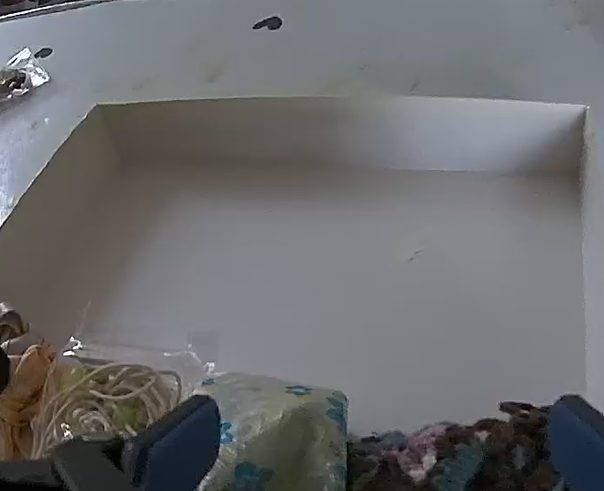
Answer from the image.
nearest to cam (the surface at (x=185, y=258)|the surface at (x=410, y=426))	The surface at (x=410, y=426).
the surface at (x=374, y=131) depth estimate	38.0 cm.
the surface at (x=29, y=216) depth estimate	37.0 cm.
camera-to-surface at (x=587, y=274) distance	30.1 cm.
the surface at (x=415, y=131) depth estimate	37.2 cm.
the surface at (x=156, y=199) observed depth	41.5 cm.
